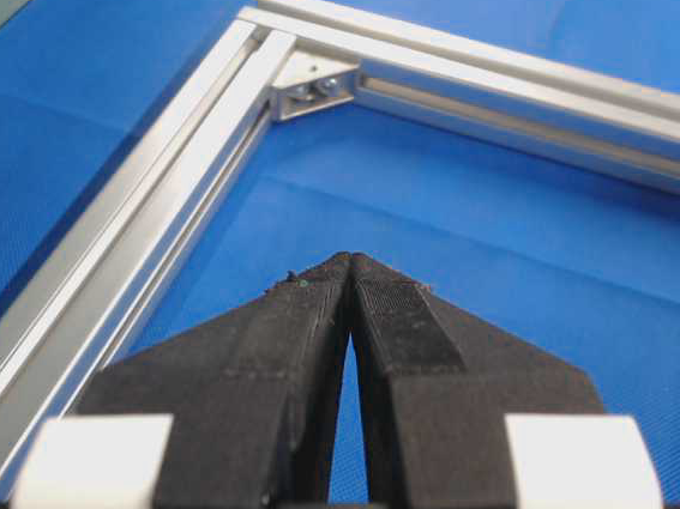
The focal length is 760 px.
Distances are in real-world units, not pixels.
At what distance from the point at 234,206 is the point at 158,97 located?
0.073 m

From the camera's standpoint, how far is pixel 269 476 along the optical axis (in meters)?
0.067

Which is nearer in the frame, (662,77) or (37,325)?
(37,325)

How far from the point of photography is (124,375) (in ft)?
0.260

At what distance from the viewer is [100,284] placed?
0.233m

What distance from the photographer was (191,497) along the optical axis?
6.3 centimetres

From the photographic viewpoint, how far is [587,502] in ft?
0.208

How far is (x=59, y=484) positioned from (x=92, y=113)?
0.925 ft

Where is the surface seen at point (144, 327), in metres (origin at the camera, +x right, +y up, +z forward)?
(-0.065, -0.024, 0.255)

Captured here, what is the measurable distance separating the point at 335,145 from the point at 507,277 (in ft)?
0.304

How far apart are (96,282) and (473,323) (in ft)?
0.539

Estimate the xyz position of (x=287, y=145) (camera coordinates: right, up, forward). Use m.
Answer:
(-0.022, 0.046, 0.320)

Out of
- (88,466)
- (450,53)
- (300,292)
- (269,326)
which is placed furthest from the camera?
(450,53)

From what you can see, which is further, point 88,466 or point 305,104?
point 305,104

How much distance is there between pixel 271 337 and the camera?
0.094 m

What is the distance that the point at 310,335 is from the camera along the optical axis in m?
0.097

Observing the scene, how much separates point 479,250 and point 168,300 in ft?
0.384

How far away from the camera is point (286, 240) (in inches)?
11.29

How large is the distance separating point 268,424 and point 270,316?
0.033 meters

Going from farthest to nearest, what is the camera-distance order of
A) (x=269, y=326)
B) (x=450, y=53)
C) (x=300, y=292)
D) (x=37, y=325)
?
1. (x=450, y=53)
2. (x=37, y=325)
3. (x=300, y=292)
4. (x=269, y=326)

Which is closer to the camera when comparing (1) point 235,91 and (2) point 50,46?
(1) point 235,91

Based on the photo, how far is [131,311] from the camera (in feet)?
0.805

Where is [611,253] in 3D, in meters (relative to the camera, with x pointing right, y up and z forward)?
(0.105, 0.000, 0.297)
